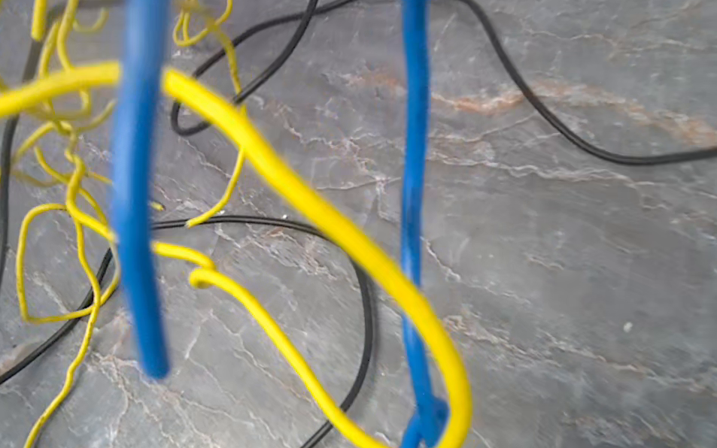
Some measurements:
the point at (x=460, y=224) distance from lens	21.3 cm
the point at (x=618, y=22) range from camera	23.2 cm
more distant: the point at (x=484, y=122) or the point at (x=363, y=31)	The point at (x=363, y=31)
depth reading for the point at (x=117, y=380)	22.8 cm
the point at (x=89, y=325) camera depth	24.2 cm
the point at (x=25, y=424) range from camera	23.2 cm
measured distance the point at (x=618, y=22) to the point at (x=89, y=325)	27.7 cm
straight-line distance the point at (x=460, y=224) to the point at (x=484, y=122)	4.8 cm
